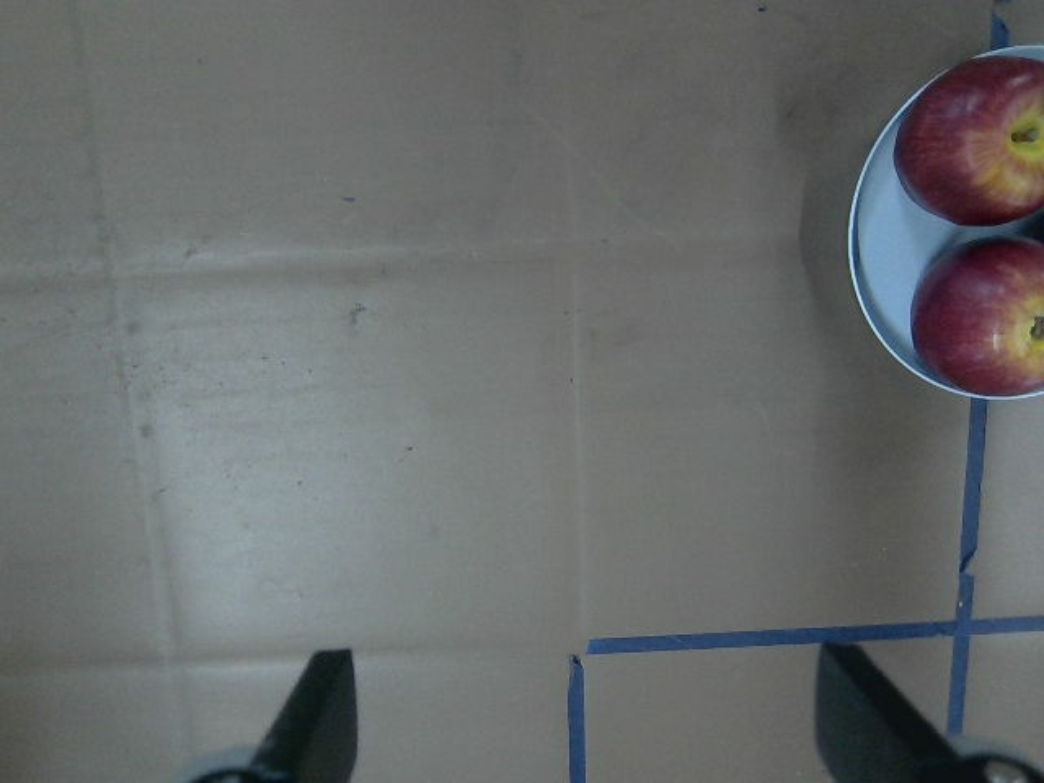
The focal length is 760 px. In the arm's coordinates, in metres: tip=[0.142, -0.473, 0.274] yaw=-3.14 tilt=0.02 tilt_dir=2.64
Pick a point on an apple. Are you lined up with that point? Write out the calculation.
Apple: pixel (969, 139)
Where the gripper would land: (541, 440)
Error right in the picture ≈ 0.192 m
Error up in the picture ≈ 0.146 m
Picture right, in the arm's axes = (cos(yaw), sin(yaw)) = (cos(-3.14), sin(-3.14)) = (-1.000, -0.002)
Picture up, in the arm's axes = (-sin(yaw), cos(yaw)) = (0.002, -1.000)
Move = error right · picture right + error up · picture up = 0.192 · (-1.000, -0.002) + 0.146 · (0.002, -1.000) = (-0.192, -0.146) m
Goal = tip + move = (0.142, -0.473) + (-0.192, -0.146) = (-0.050, -0.619) m
Distance to move = √((-0.192)² + (-0.146)²) = 0.241 m
Lined up (within 0.02 m)? 0.241 ≥ 0.02, so no
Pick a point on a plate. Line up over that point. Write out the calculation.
Plate: pixel (898, 237)
Where the gripper would land: (541, 440)
Error right in the picture ≈ 0.193 m
Error up in the picture ≈ 0.109 m
Picture right, in the arm's axes = (cos(yaw), sin(yaw)) = (cos(-3.14), sin(-3.14)) = (-1.000, -0.002)
Picture up, in the arm's axes = (-sin(yaw), cos(yaw)) = (0.002, -1.000)
Move = error right · picture right + error up · picture up = 0.193 · (-1.000, -0.002) + 0.109 · (0.002, -1.000) = (-0.193, -0.109) m
Goal = tip + move = (0.142, -0.473) + (-0.193, -0.109) = (-0.051, -0.582) m
Distance to move = √((-0.193)² + (-0.109)²) = 0.222 m
Lined up before moving (within 0.02 m)? 0.222 ≥ 0.02, so no
